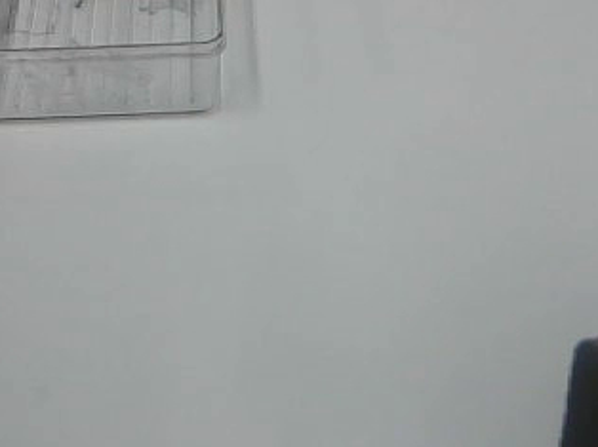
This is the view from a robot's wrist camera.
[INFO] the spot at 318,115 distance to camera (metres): 0.446
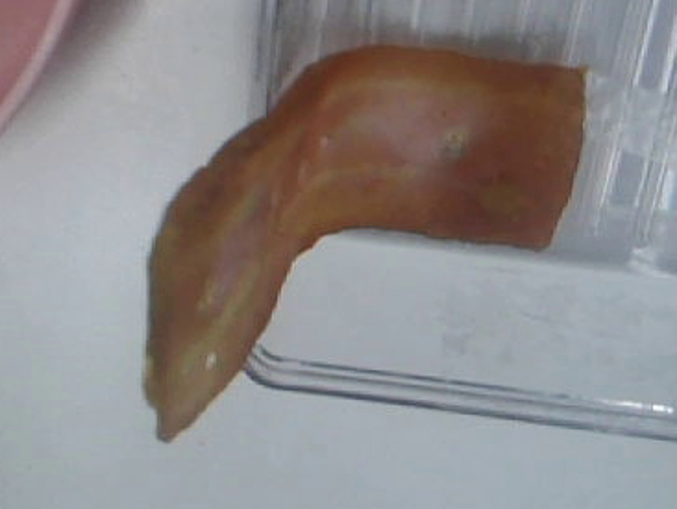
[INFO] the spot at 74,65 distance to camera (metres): 0.202
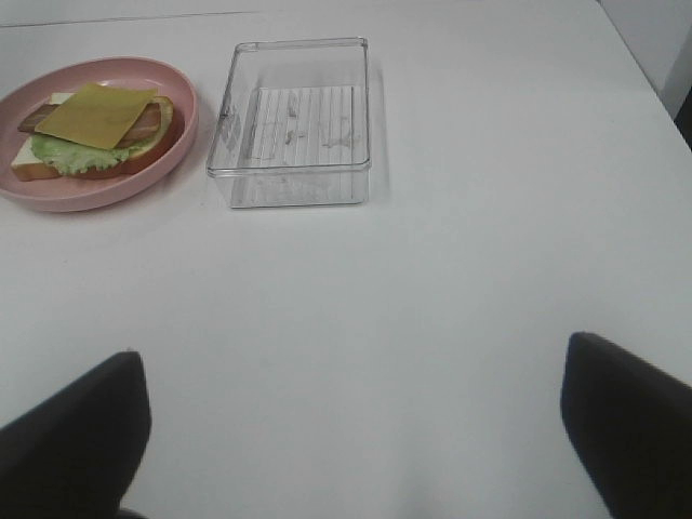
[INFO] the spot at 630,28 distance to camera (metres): 0.561
